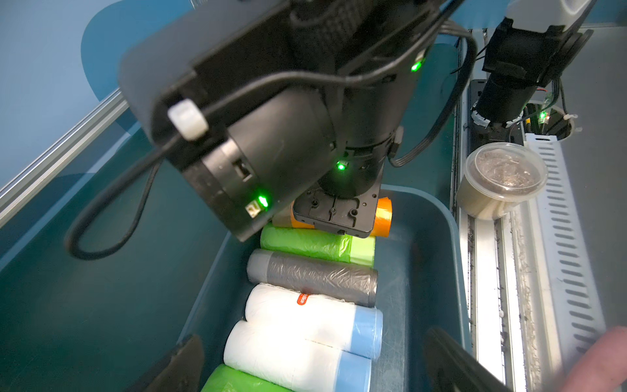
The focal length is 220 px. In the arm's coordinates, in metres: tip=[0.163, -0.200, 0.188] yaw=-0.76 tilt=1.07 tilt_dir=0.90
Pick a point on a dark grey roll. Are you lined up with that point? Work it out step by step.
Dark grey roll: pixel (345, 281)
Where the gripper would land if it went straight down: (332, 353)
Offset right in the image ≈ 0.018 m
Offset up in the image ≈ 0.062 m
Image right, in the arm's axes = (cos(yaw), sin(yaw)) = (cos(-0.76), sin(-0.76)) = (0.725, -0.689)
Image up, in the arm's axes = (-sin(yaw), cos(yaw)) = (0.689, 0.725)
Move = offset right · image right + offset up · image up = 0.018 · (0.725, -0.689) + 0.062 · (0.689, 0.725) = (0.056, 0.033) m
Goal = tip + move = (0.163, -0.200) + (0.056, 0.033) = (0.219, -0.167) m
Distance to move = √(0.056² + 0.033²) = 0.065 m
Lined up (within 0.02 m)? 0.065 ≥ 0.02, so no
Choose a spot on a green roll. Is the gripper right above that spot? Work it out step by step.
Green roll: pixel (310, 242)
Where the gripper would land if it went straight down: (332, 353)
Offset right in the image ≈ -0.019 m
Offset up in the image ≈ 0.104 m
Image right, in the arm's axes = (cos(yaw), sin(yaw)) = (cos(-0.76), sin(-0.76)) = (0.725, -0.689)
Image up, in the arm's axes = (-sin(yaw), cos(yaw)) = (0.689, 0.725)
Move = offset right · image right + offset up · image up = -0.019 · (0.725, -0.689) + 0.104 · (0.689, 0.725) = (0.058, 0.088) m
Goal = tip + move = (0.163, -0.200) + (0.058, 0.088) = (0.221, -0.112) m
Distance to move = √(0.058² + 0.088²) = 0.105 m
Lined up (within 0.02 m)? 0.105 ≥ 0.02, so no
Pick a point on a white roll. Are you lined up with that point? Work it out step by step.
White roll: pixel (329, 321)
Where the gripper would land if it went straight down: (332, 353)
Offset right in the image ≈ -0.001 m
Offset up in the image ≈ 0.024 m
Image right, in the arm's axes = (cos(yaw), sin(yaw)) = (cos(-0.76), sin(-0.76)) = (0.725, -0.689)
Image up, in the arm's axes = (-sin(yaw), cos(yaw)) = (0.689, 0.725)
Move = offset right · image right + offset up · image up = -0.001 · (0.725, -0.689) + 0.024 · (0.689, 0.725) = (0.016, 0.018) m
Goal = tip + move = (0.163, -0.200) + (0.016, 0.018) = (0.179, -0.182) m
Distance to move = √(0.016² + 0.018²) = 0.024 m
Lined up (within 0.02 m)? 0.024 ≥ 0.02, so no
